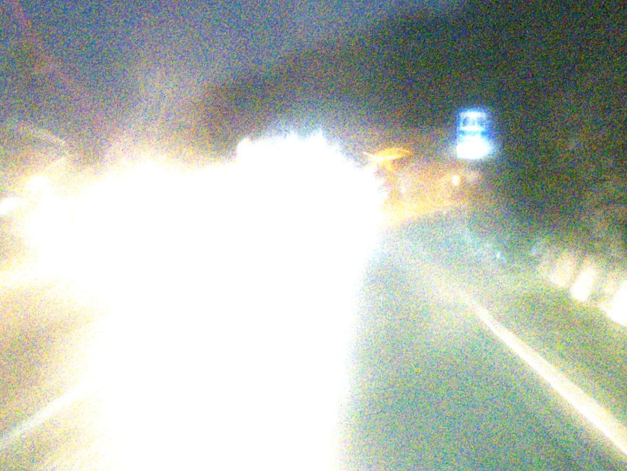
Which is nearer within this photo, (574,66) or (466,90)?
(574,66)

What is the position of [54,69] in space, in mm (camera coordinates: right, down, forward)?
(-5833, -3576, 21998)

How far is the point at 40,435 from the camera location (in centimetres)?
650

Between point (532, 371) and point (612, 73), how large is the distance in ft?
27.7

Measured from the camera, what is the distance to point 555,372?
8.44 m

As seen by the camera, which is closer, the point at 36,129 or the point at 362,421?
the point at 362,421

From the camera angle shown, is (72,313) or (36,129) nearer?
(72,313)

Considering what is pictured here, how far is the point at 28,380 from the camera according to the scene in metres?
8.17

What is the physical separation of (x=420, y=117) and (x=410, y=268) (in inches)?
244

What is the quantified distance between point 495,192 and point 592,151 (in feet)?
32.4

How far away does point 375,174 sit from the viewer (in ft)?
84.7

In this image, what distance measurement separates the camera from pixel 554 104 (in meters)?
20.7

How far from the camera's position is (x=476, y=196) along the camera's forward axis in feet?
83.7

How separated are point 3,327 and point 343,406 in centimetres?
541

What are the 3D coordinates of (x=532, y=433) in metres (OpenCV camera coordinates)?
(1.48, 1.27, 6.60)

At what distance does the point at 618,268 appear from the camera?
39.0 feet

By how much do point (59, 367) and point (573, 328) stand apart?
534cm

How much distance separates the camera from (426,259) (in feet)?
84.2

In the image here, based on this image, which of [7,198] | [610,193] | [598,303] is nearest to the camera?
[598,303]

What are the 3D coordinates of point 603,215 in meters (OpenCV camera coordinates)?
(4.09, -0.27, 13.56)

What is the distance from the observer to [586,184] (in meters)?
15.6

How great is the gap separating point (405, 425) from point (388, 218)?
755 inches

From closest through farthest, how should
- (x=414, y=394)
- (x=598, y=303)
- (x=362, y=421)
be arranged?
(x=362, y=421), (x=414, y=394), (x=598, y=303)
